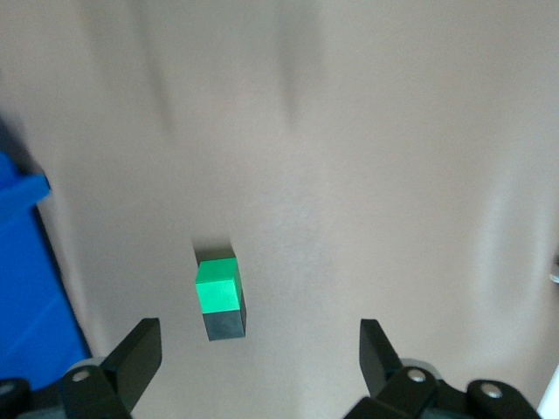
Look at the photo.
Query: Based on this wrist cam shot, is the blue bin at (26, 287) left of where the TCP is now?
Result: Yes
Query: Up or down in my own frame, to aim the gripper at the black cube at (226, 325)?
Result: Down
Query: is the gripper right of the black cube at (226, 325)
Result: Yes
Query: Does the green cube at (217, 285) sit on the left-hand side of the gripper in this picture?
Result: Yes
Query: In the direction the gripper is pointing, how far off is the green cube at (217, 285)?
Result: 11.7 cm
